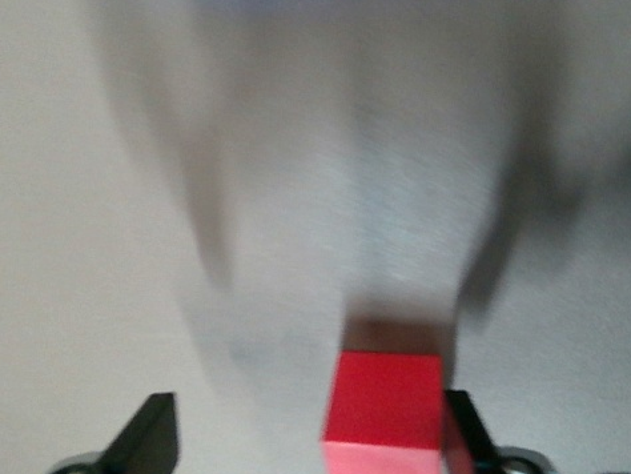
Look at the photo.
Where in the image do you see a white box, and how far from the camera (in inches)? I can't answer that: there isn't a white box in the photo.
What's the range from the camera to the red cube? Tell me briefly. The estimated depth of the red cube from the camera is 6.0 inches.
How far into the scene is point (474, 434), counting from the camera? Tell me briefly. From where the picture was taken, point (474, 434) is about 4.9 inches away.
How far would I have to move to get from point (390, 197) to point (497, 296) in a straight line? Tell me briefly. The estimated distance from point (497, 296) to point (390, 197) is 1.9 inches.
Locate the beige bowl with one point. I don't see any beige bowl in this image.
